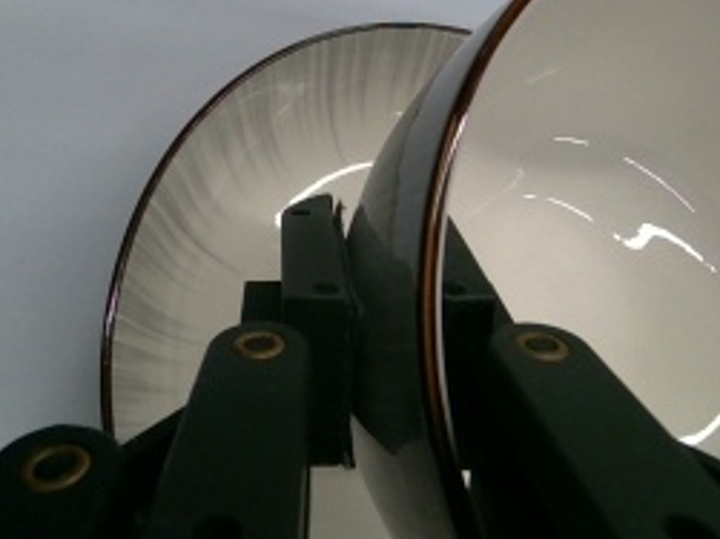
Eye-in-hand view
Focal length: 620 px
The plate seen at (250, 156) — depth? Round it.
15 centimeters

Can you estimate how far the bowl seen at (681, 156) is from pixel (377, 104)? Round it.
8 centimeters

What's the distance to pixel (526, 276) from the camera position? Round it.
16 centimeters

